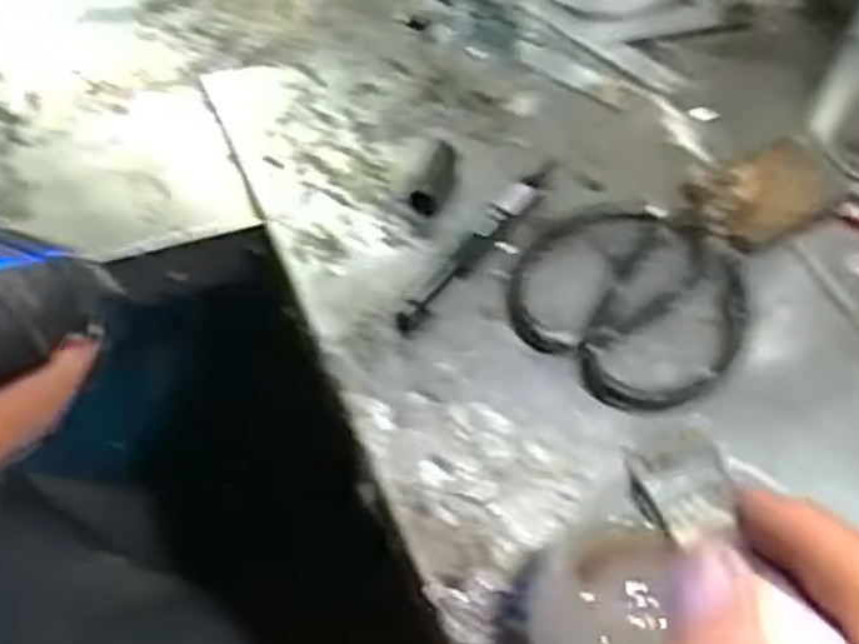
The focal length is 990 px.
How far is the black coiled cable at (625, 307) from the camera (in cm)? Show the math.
Opposite edges: (505, 308), (750, 308)
True size parallel to the image plane: about 11.0 cm
Size in pixels = 750 - 505 = 245 px
Depth = focal length * true size / size in pixels = 990 * 11.0 / 245 = 44.4 cm
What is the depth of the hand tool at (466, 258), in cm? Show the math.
Opposite edges: (553, 161), (396, 328)
True size parallel to the image plane: about 10.4 cm
Size in pixels = sqrt((553 - 396)^2 + (328 - 161)^2) = 229 px
Depth = focal length * true size / size in pixels = 990 * 10.4 / 229 = 45.0 cm
